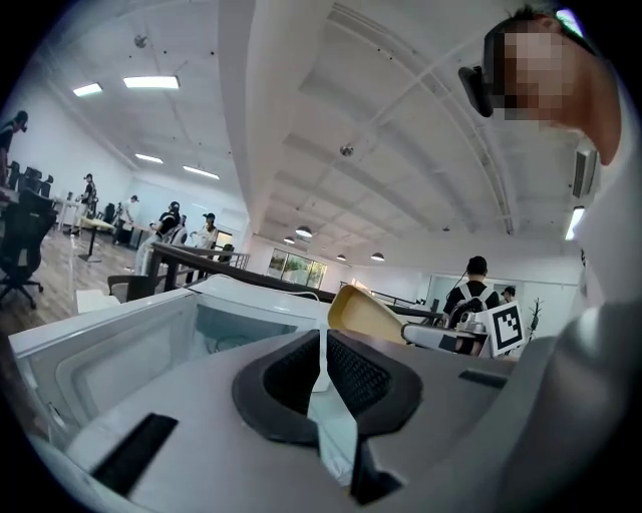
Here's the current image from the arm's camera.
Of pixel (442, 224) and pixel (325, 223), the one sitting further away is pixel (325, 223).
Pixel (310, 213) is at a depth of 6.44m.
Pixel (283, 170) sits 4.19m from the camera.
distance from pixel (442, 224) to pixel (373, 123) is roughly 4.19m
